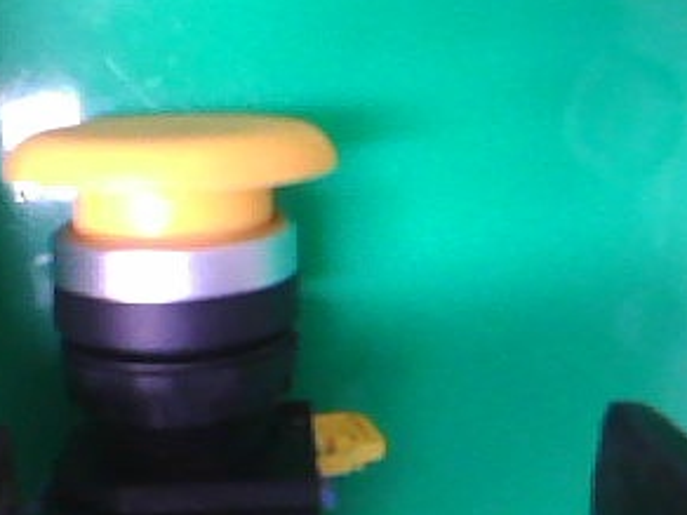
the spot at pixel 212,130 depth from viewpoint: 12 centimetres
camera range to the spot at pixel 551,316: 14 centimetres
the spot at pixel 556,311 depth from viewpoint: 14 centimetres
estimated depth of the spot at pixel 542,109: 14 centimetres
camera range to the spot at pixel 74,233: 12 centimetres
Euclidean the spot at pixel 556,311–the spot at pixel 356,198: 3 centimetres
the spot at pixel 636,229 distance from lens: 14 centimetres
direct distance the spot at pixel 212,130–the spot at pixel 74,233: 2 centimetres
